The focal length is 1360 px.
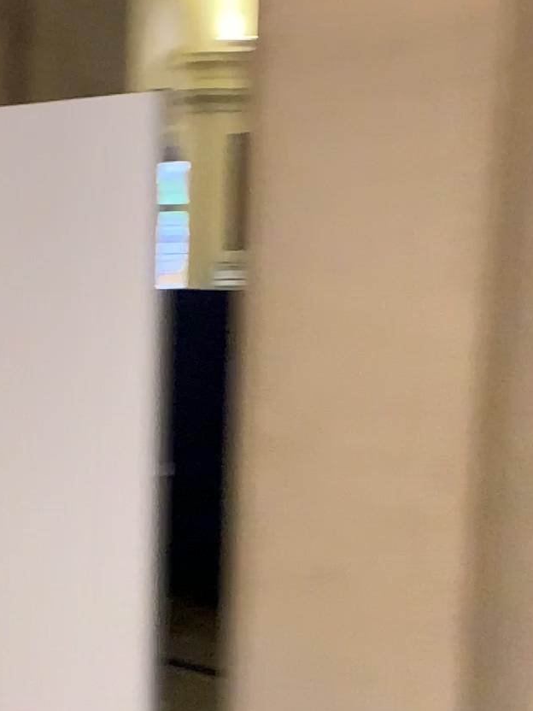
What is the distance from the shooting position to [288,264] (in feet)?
9.18

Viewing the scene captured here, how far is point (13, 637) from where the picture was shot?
12.0 feet

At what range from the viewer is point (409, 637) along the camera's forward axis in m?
2.63

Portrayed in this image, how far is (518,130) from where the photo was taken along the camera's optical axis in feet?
8.51

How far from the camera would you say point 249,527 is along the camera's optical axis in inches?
114

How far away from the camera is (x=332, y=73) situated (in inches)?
106

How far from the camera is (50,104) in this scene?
350 centimetres

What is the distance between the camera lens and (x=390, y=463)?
265 centimetres

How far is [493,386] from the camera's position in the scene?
262cm

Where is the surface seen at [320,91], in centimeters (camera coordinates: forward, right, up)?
(273, 10, 51)
